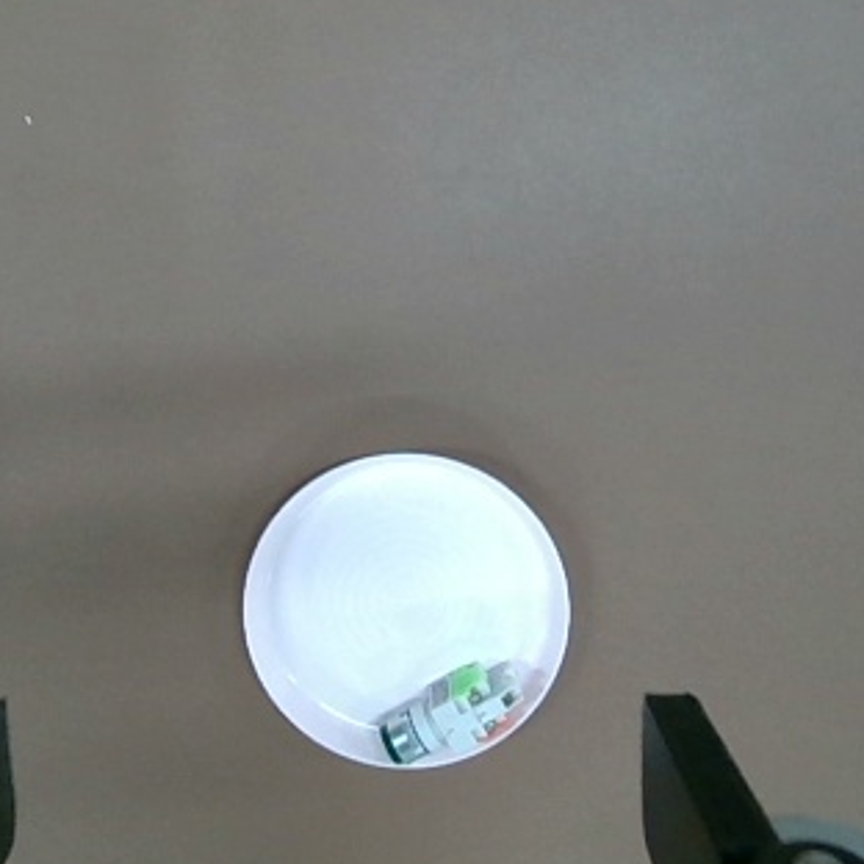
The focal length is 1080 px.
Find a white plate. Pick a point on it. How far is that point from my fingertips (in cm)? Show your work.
Where the fingertips would meet: at (326, 718), depth ≈ 16.4 cm
White plate: at (405, 571), depth ≈ 61.4 cm
Ahead = object depth − fingertip depth = 61.4 − 16.4 = 45.0 cm
Right of the fingertips ≈ 1.6 cm
Down from the fingertips ≈ 8.0 cm
Distance = √(ahead² + right² + down²) = √(45.0² + 1.6² + 8.0²) = 45.7 cm
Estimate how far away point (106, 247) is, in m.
0.607
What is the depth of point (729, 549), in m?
0.616
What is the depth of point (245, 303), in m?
0.609
